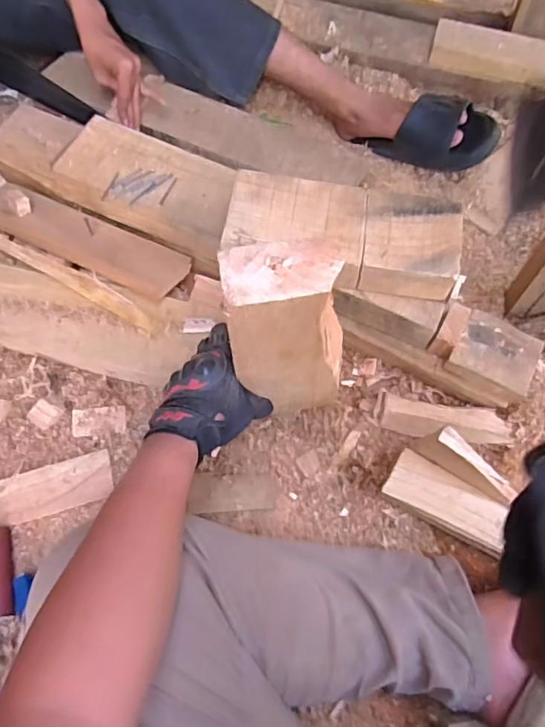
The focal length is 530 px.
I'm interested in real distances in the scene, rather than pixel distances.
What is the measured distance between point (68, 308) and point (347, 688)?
57.3 cm

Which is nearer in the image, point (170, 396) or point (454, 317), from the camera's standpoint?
point (170, 396)

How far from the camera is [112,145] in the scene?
0.77 m

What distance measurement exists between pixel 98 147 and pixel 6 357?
0.32 metres

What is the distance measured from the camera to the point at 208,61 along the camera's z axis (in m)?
0.89

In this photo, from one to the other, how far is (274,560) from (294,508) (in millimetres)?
131

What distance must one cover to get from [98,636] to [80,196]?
610mm

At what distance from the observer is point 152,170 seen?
75.8 cm

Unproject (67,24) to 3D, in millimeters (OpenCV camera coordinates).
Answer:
(-325, -535, 870)

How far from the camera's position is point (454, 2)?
112.7 cm

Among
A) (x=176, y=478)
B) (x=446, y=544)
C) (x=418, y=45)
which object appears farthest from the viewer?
(x=418, y=45)

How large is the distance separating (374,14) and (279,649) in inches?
45.47

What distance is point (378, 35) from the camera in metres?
1.06

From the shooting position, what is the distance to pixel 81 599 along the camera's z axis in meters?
0.37

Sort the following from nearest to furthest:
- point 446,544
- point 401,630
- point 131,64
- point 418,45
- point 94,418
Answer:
1. point 401,630
2. point 446,544
3. point 94,418
4. point 131,64
5. point 418,45

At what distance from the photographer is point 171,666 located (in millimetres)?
423

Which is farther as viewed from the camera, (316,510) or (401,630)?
(316,510)

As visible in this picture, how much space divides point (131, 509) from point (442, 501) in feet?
1.28

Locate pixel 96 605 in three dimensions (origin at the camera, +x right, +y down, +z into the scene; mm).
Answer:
(-125, 172, 368)

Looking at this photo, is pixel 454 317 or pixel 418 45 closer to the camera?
pixel 454 317

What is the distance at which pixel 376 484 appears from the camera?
66.2 centimetres

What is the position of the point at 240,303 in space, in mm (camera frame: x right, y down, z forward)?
(-25, -46, 419)

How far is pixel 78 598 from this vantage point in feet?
1.21
